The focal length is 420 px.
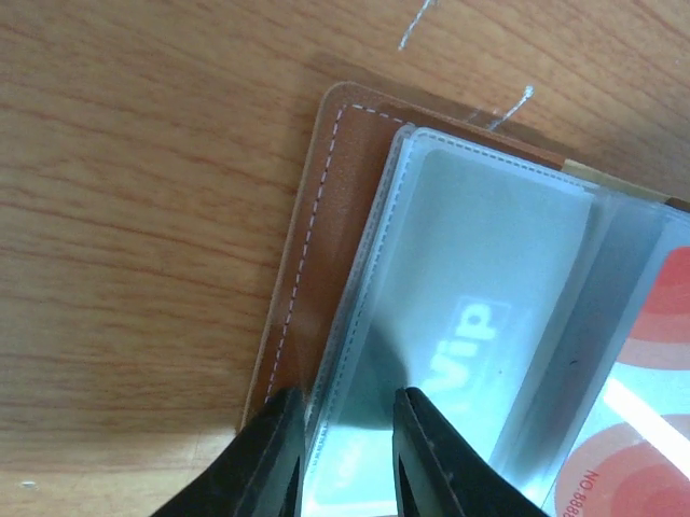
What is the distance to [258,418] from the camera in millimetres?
77

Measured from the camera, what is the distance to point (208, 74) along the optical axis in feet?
0.240

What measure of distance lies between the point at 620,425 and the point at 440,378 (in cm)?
6.9

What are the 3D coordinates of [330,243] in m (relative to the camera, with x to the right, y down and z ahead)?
(-0.002, -0.003, 0.086)

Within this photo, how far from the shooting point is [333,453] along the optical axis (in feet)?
0.319

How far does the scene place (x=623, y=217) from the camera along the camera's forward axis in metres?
0.102

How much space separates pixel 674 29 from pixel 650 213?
0.152ft

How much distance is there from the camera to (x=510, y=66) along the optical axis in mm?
92

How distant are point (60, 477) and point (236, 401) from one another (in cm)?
3.8

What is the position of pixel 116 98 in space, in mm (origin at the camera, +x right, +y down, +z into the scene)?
(-37, -27, 70)

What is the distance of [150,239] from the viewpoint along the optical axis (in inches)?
3.07

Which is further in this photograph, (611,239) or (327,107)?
(611,239)

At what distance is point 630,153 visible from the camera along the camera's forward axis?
11.1 centimetres

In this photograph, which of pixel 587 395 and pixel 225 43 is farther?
pixel 587 395

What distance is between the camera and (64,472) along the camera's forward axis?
0.086 m

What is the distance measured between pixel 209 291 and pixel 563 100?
92 mm
